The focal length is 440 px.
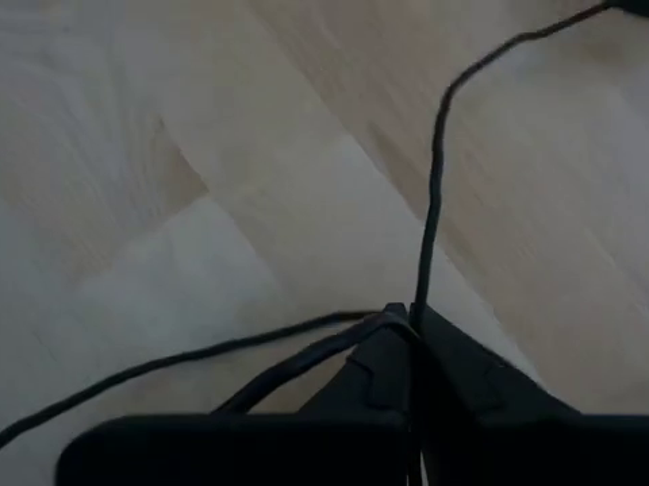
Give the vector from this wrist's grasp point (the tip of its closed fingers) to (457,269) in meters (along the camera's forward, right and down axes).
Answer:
(0.015, 0.017, -0.011)

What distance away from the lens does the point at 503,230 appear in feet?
0.414

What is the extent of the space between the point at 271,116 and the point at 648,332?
12.9 cm

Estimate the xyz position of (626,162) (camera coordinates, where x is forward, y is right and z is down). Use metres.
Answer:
(0.133, 0.098, -0.026)

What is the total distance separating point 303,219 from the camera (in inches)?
4.85

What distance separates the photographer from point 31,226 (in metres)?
0.119

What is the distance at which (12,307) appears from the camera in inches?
4.51

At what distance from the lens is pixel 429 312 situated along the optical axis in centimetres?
9.6

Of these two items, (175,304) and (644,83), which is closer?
(175,304)

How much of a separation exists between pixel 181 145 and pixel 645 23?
0.533 feet

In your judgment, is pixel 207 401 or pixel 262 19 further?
pixel 262 19

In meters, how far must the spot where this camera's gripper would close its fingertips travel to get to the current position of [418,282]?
0.017

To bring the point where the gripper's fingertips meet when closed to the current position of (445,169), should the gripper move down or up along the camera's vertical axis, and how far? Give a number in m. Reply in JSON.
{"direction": "up", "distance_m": 0.041}

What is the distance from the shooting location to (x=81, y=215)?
4.73 inches

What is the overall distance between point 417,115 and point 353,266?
51 millimetres

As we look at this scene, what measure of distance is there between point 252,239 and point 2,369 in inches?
2.59

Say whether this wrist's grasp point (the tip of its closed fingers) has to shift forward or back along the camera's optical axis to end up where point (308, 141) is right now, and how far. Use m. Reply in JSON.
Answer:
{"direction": "forward", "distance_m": 0.021}

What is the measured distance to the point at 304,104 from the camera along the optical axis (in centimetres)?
13.1

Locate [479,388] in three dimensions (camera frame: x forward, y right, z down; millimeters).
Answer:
(62, 23, 21)

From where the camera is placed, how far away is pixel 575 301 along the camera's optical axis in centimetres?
12.3

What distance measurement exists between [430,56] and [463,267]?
68 mm

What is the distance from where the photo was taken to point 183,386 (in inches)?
4.43

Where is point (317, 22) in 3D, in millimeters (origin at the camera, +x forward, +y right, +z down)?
(137, -2, -68)

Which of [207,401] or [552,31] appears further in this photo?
[552,31]

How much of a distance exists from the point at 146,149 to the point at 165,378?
0.061m
